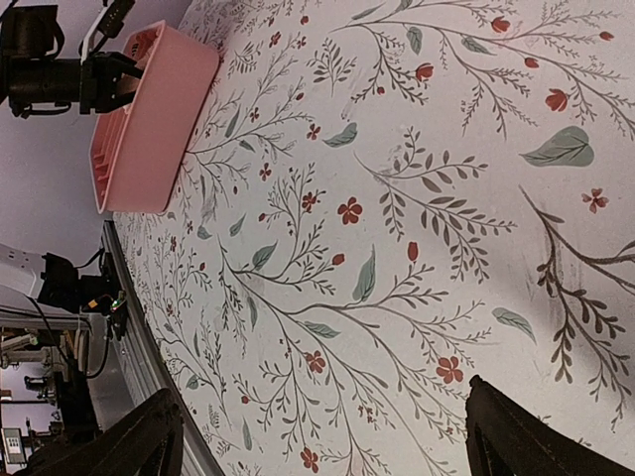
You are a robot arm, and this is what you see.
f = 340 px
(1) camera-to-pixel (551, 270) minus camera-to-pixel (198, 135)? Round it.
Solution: -9 inches
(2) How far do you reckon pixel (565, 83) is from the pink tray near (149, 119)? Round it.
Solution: 14 inches
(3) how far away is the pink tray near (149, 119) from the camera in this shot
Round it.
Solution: 13 inches
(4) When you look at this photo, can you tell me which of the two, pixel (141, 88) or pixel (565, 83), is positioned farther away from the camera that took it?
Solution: Pixel (141, 88)
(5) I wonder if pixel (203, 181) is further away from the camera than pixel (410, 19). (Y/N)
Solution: Y
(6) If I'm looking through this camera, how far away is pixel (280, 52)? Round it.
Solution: 11 inches
